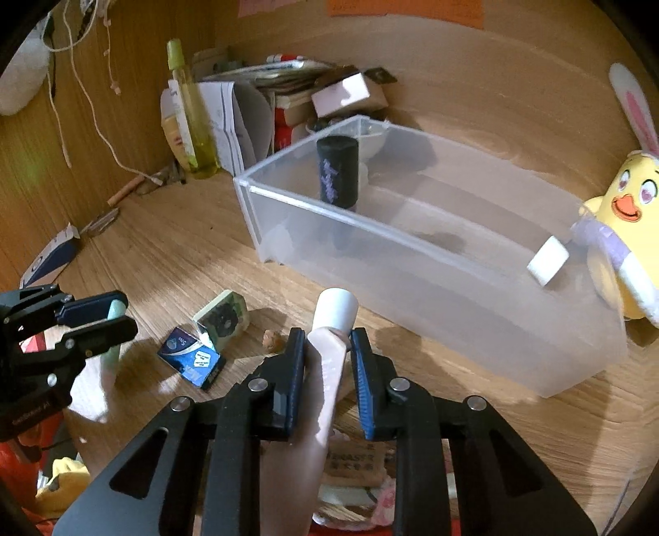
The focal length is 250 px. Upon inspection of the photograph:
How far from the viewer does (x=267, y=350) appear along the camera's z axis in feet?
0.508

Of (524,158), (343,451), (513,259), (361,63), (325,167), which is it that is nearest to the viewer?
(343,451)

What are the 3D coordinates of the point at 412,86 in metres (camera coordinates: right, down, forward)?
(0.112, -0.241, 0.248)

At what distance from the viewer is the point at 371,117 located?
0.278 metres

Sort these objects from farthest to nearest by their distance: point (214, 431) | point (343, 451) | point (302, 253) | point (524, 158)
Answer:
point (524, 158) → point (302, 253) → point (343, 451) → point (214, 431)

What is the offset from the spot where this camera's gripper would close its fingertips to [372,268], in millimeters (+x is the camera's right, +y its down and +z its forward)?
(25, -39, 6)

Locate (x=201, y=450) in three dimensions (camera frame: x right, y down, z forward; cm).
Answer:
(-3.8, 5.5, 5.8)

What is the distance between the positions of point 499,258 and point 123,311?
30.9 centimetres

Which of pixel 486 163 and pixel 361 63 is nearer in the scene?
pixel 486 163

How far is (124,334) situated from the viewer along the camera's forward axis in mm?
118

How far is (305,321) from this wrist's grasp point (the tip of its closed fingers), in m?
0.043

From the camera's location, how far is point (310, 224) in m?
0.138

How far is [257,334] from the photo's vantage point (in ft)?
0.541

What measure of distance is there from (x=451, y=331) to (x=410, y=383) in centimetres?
6.9

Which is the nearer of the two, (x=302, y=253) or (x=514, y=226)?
(x=302, y=253)

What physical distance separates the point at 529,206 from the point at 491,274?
16.2cm

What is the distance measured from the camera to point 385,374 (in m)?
0.086

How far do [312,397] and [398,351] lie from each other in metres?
0.084

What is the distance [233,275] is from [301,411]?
0.477 feet

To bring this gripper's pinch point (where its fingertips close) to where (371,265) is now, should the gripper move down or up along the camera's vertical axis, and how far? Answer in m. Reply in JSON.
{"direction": "up", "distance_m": 0.041}

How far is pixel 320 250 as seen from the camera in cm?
15.2

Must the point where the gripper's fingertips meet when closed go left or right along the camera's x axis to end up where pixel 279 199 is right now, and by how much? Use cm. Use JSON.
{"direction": "left", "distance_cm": 2.7}

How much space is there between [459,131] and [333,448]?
1.153 feet

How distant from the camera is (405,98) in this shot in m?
0.266

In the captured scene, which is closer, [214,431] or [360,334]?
[214,431]

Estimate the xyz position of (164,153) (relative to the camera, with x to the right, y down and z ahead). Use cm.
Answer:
(-29.9, -22.6, 36.7)

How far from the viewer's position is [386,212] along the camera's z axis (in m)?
0.242
